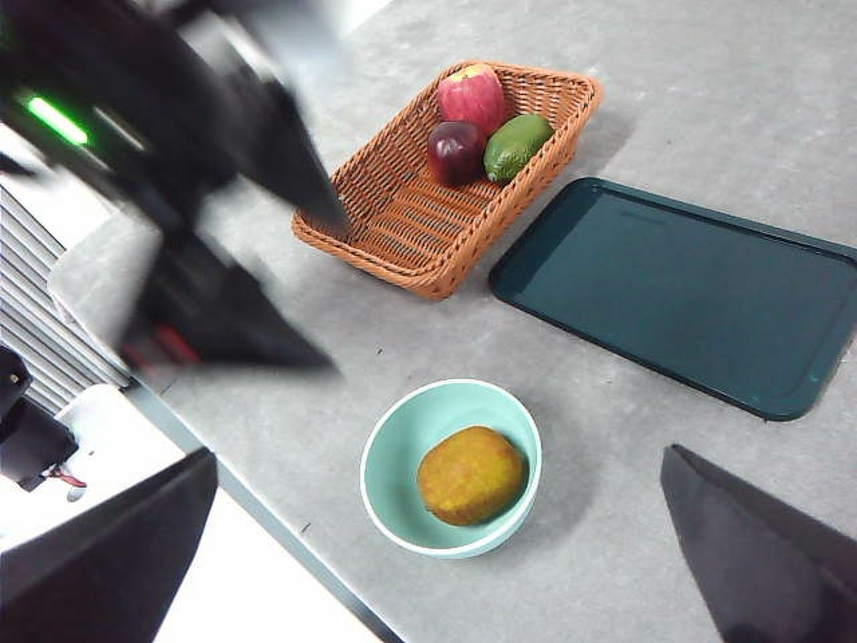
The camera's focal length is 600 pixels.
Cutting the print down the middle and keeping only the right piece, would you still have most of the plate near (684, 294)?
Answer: yes
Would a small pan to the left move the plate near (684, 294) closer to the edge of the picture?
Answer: yes
